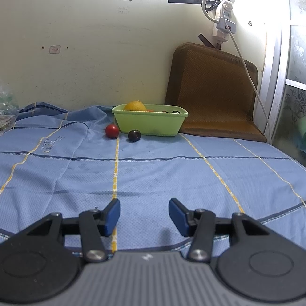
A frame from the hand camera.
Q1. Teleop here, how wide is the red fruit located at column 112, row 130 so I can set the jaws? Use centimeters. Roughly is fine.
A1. 3 centimeters

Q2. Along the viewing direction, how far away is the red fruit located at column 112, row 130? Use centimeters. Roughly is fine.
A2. 34 centimeters

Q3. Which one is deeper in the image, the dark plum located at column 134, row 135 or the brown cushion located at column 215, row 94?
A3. the brown cushion

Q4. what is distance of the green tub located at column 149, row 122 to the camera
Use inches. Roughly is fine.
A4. 14 inches

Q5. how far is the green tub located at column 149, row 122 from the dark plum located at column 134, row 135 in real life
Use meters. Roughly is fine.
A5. 0.05 meters

